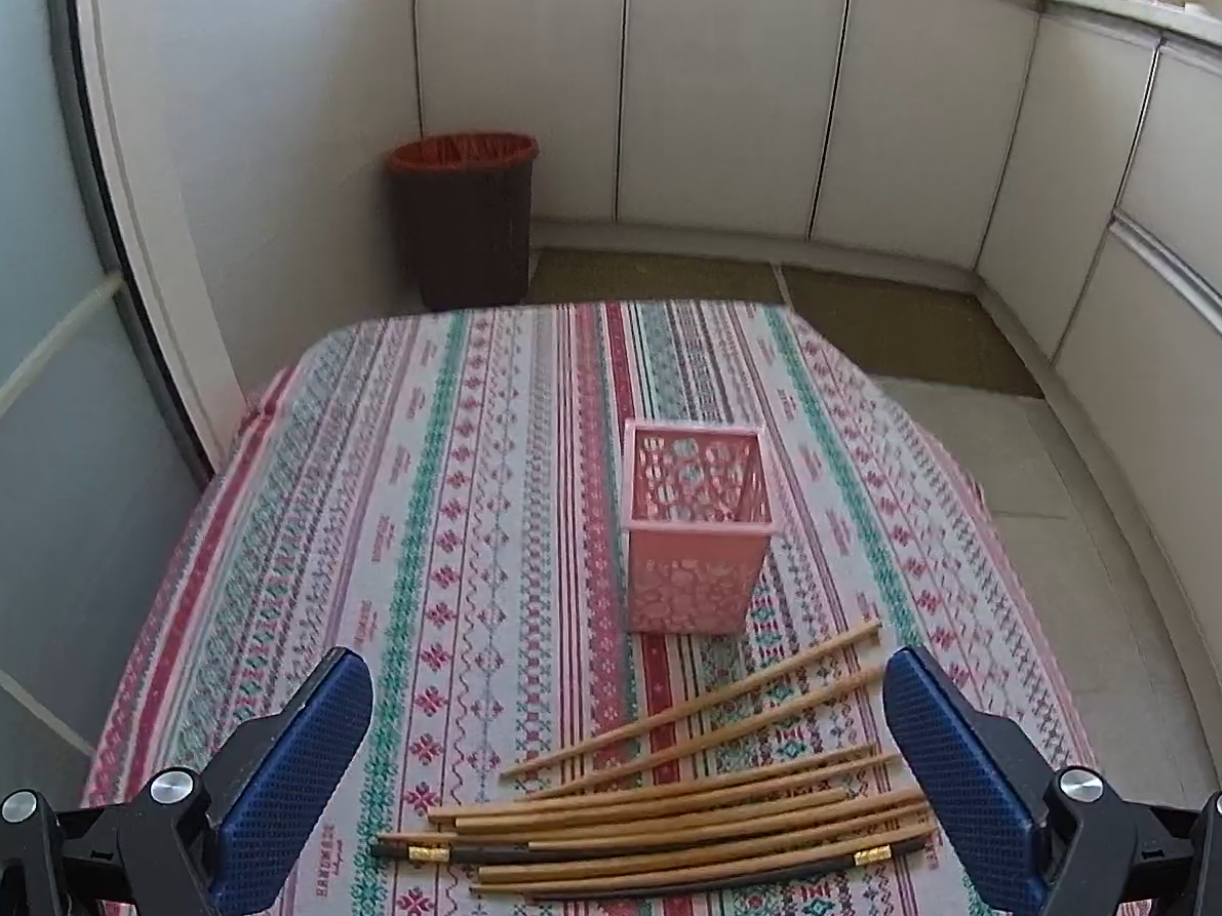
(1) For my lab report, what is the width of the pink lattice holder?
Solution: 7.1 cm
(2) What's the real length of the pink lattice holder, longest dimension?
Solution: 11.7 cm
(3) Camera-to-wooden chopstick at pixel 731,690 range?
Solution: 33.4 cm
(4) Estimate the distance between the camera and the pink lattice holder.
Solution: 37.1 cm
